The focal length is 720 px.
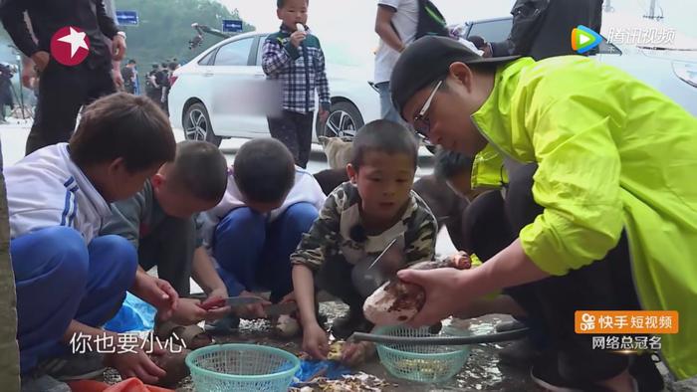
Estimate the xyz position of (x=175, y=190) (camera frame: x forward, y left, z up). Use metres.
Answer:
(2.16, 0.52, 0.02)

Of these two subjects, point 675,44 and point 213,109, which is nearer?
point 675,44

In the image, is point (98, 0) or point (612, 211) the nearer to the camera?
point (612, 211)

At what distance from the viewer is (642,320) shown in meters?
1.53

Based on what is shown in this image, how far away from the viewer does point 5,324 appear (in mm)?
1188

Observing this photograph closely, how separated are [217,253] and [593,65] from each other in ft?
4.68

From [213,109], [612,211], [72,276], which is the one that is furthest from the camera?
[213,109]

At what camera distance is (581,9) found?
385 cm

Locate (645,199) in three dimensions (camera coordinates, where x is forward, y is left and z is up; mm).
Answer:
(1512, -624, -7)

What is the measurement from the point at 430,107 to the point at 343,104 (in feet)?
18.4

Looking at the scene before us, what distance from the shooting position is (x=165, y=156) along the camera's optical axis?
181 centimetres

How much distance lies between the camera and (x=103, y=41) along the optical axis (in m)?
3.25

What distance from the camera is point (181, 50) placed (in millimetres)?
35125

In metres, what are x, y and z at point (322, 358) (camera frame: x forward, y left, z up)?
(2.04, 0.07, -0.46)

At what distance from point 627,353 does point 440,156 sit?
122cm

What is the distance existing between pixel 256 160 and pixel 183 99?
6479 mm

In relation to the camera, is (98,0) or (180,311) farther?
(98,0)

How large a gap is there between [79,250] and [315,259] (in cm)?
82

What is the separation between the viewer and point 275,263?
98.0 inches

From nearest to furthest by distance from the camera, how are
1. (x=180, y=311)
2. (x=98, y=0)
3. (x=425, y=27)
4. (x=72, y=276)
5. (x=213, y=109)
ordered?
1. (x=72, y=276)
2. (x=180, y=311)
3. (x=98, y=0)
4. (x=425, y=27)
5. (x=213, y=109)

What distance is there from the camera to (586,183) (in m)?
1.29

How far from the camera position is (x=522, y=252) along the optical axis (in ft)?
4.48

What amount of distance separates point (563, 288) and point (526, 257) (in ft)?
1.09
